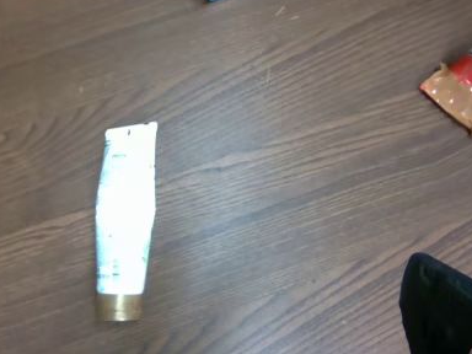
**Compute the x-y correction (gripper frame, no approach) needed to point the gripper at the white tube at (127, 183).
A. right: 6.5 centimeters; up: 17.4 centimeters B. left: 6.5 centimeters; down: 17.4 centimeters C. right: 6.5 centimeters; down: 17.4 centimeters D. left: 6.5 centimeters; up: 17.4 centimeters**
B.

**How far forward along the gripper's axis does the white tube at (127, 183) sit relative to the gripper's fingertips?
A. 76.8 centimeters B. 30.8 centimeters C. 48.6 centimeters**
B.

